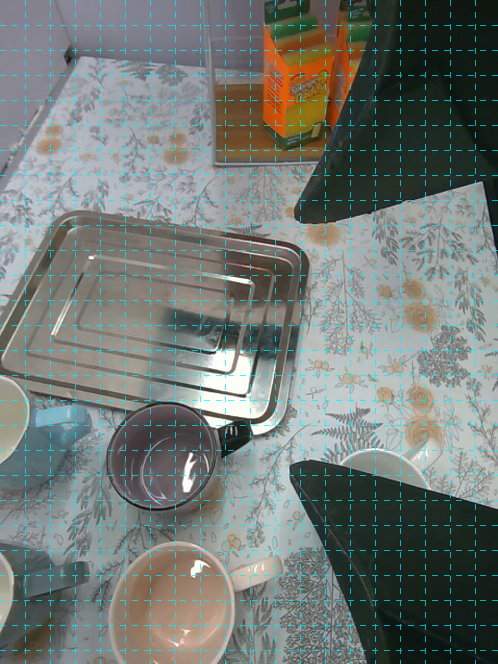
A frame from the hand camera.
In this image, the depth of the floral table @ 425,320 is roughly 50 centimeters.
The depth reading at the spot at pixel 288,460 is 42 centimeters.
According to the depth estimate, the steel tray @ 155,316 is 49 centimeters from the camera.
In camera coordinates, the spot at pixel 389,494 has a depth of 12 centimeters.
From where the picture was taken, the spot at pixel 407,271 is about 53 centimeters away.
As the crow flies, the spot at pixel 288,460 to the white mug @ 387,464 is 11 centimeters.
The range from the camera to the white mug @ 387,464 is 34 centimeters.
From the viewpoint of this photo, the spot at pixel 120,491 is 32 centimeters away.
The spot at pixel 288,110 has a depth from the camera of 56 centimeters.
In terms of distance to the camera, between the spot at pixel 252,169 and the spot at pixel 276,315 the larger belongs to the spot at pixel 252,169.
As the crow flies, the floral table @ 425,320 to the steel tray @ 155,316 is 33 centimeters.
